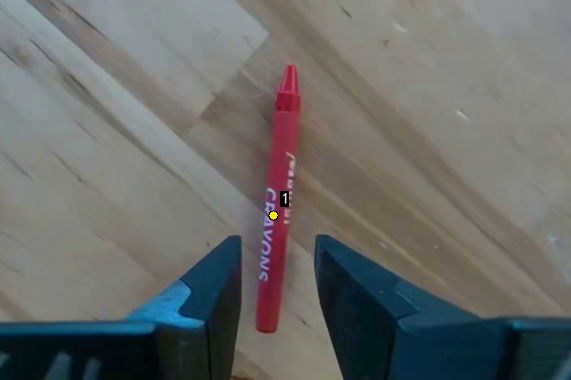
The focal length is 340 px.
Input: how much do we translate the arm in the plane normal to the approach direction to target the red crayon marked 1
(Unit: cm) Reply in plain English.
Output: Go 0 cm to the left and 1 cm up.
